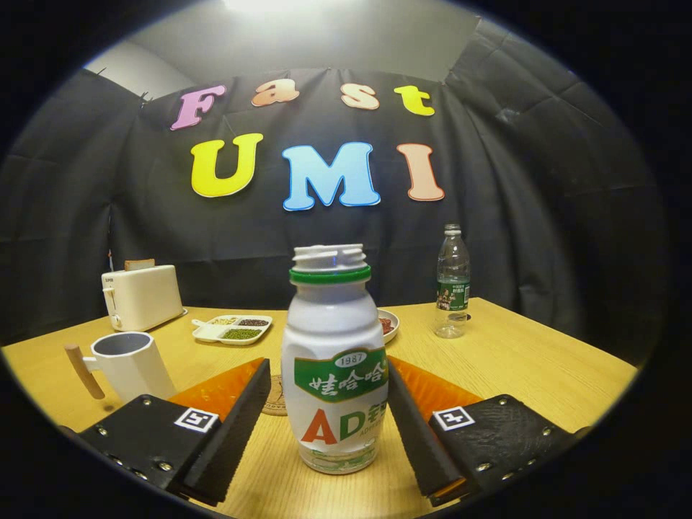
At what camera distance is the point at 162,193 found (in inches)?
26.29

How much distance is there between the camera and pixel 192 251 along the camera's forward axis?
0.687 m

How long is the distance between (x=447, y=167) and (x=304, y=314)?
0.915m

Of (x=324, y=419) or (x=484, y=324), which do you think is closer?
(x=324, y=419)

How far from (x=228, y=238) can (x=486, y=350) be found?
0.773m

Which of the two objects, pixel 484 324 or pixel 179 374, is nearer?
pixel 179 374

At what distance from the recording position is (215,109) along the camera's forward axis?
2.270 ft

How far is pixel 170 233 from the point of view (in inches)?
26.58

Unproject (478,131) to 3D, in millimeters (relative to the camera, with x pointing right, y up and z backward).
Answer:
(598, 645, -767)

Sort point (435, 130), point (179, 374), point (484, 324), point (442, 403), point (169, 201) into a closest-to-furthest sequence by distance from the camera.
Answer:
point (442, 403), point (179, 374), point (484, 324), point (169, 201), point (435, 130)

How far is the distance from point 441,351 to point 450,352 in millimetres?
15

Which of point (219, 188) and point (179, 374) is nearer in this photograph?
point (179, 374)

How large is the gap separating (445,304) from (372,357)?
1.080 ft

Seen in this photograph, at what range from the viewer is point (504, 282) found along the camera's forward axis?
0.754m

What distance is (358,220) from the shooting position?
29.74 inches

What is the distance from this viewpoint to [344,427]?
9.6 cm

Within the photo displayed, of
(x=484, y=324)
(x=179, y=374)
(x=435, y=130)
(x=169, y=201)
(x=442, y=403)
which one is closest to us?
(x=442, y=403)

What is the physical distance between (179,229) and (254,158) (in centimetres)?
39.4

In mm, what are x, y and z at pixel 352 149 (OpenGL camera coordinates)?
(29, 446, -754)

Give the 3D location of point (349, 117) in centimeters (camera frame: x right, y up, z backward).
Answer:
(2.9, 63.1, -75.7)

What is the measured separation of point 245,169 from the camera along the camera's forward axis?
28.00 inches

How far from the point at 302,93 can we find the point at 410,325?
1.039 metres

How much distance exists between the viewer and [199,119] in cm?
68.3
